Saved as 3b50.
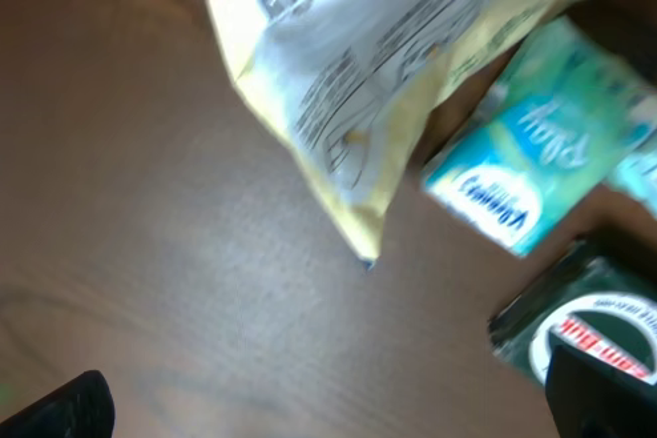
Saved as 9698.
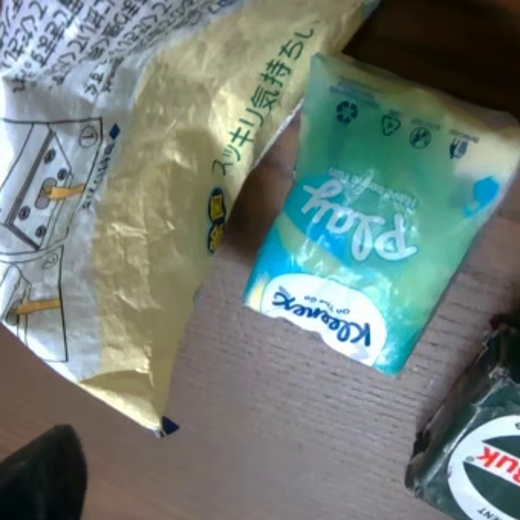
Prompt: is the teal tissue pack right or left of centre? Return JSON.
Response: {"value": "right"}

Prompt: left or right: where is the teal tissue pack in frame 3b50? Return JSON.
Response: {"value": "right"}

